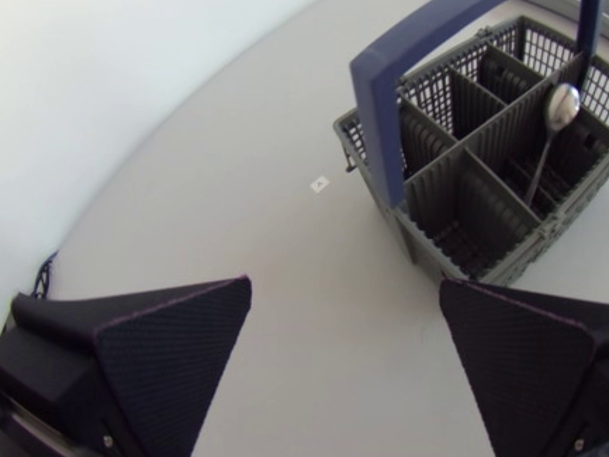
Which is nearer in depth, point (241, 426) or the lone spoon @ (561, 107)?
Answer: The nearer one is the lone spoon @ (561, 107).
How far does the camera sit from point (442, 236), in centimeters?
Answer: That's 25.6 centimetres.
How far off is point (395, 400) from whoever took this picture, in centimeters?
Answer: Estimated at 23.3 centimetres.
